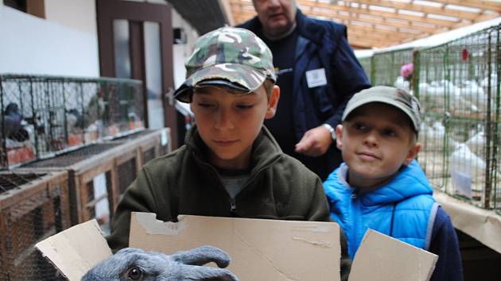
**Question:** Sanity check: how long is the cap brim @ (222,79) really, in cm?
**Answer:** 17.3

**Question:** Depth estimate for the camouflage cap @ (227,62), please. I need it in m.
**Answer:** 1.200

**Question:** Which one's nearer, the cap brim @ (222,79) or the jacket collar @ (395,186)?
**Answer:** cap brim

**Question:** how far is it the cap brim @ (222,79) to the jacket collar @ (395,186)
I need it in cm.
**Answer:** 54.6

